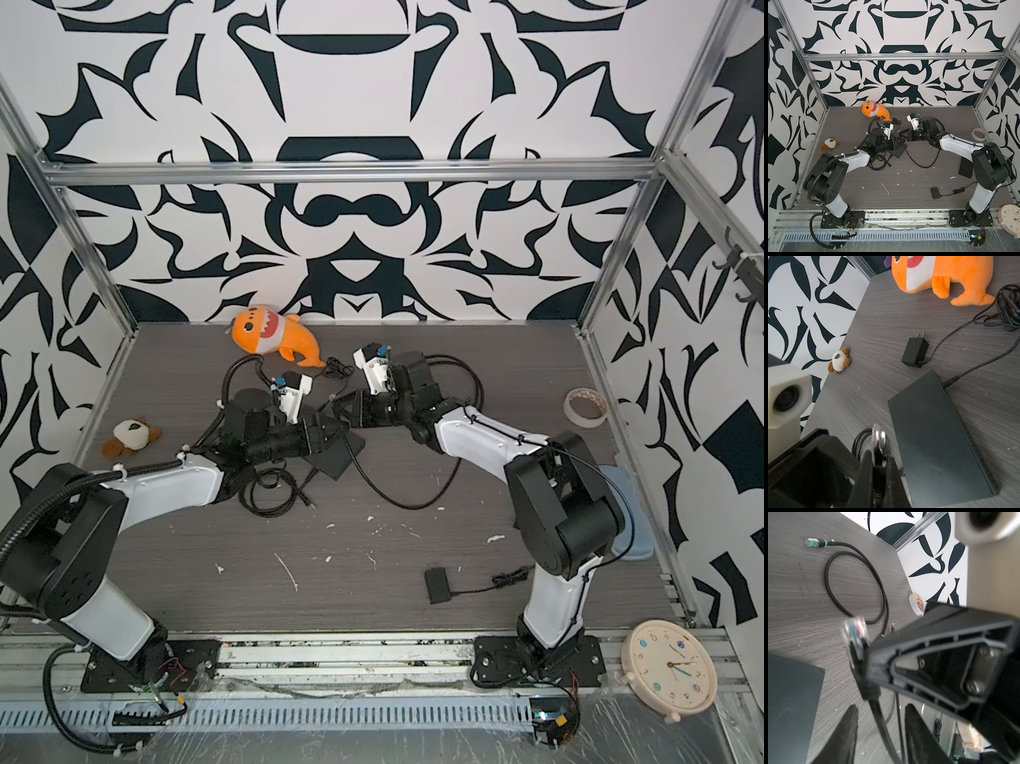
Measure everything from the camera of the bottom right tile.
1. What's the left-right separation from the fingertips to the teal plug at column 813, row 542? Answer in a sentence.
With respect to the gripper tips, the lateral displacement of the teal plug at column 813, row 542 is 12 cm to the left.
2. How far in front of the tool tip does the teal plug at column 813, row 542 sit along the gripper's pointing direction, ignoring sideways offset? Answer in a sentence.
The axial distance from the jaws to the teal plug at column 813, row 542 is 25 cm.
